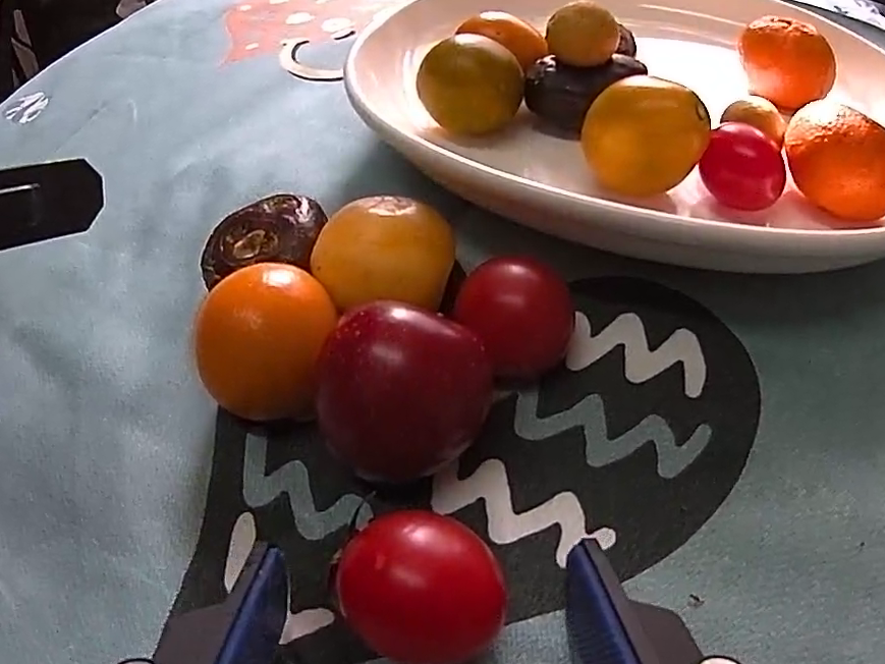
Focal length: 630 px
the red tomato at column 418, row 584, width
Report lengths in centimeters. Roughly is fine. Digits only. 3
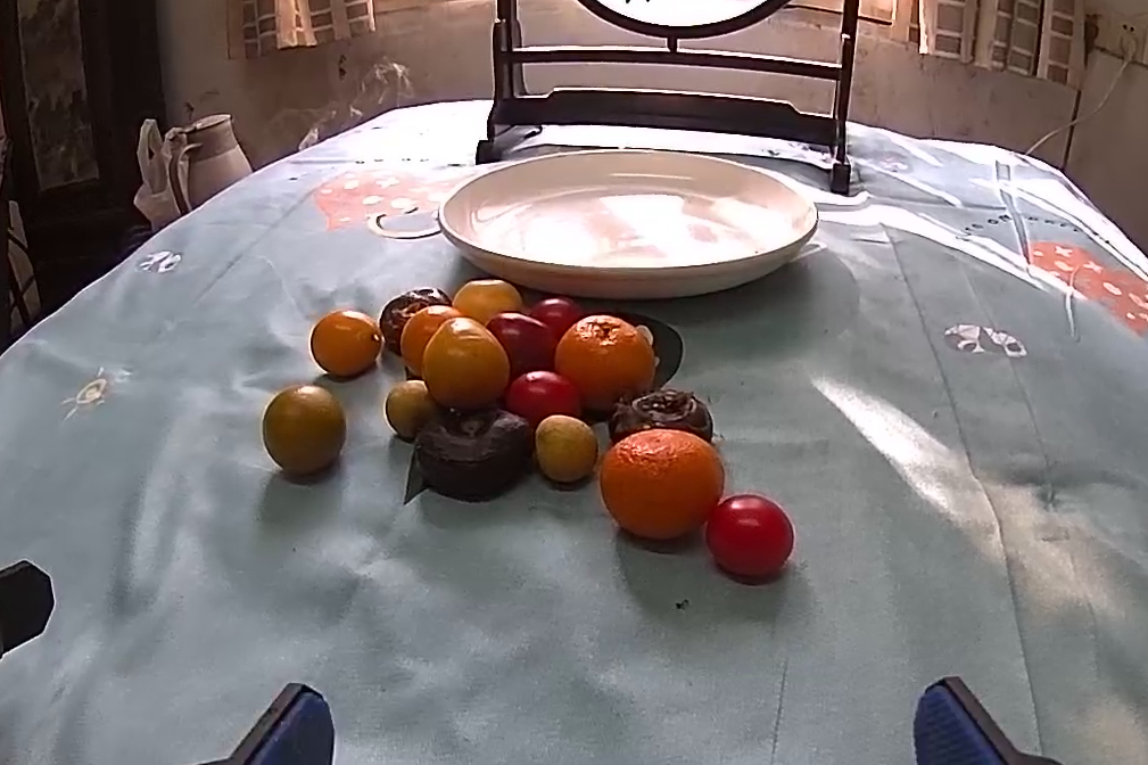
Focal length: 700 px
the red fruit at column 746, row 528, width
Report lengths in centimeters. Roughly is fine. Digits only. 3
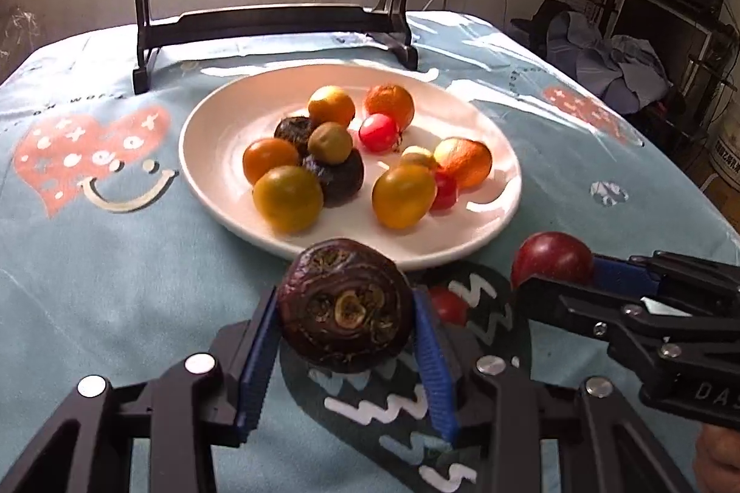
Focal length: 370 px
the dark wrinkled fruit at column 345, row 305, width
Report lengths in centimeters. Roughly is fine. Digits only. 4
